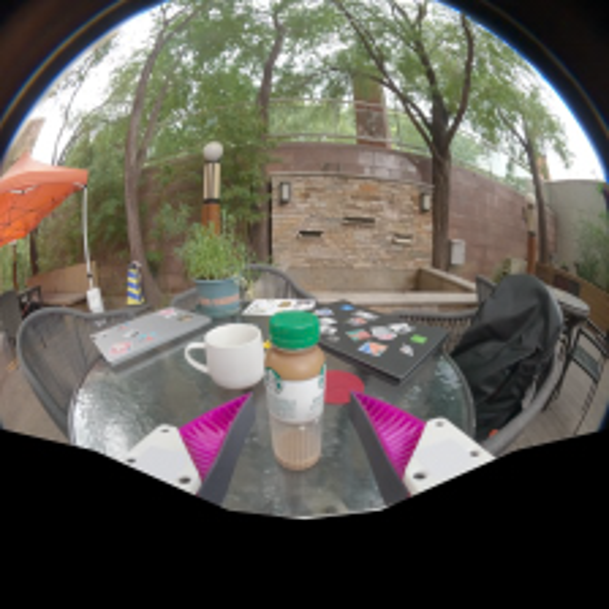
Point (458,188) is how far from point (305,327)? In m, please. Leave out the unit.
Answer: 4.500
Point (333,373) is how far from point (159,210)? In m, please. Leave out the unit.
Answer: 4.056
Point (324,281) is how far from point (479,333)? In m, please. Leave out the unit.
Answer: 2.964
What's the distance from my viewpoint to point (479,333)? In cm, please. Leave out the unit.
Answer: 47.9
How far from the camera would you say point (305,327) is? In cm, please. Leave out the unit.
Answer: 17.7
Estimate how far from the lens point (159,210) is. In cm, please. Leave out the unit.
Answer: 317.0
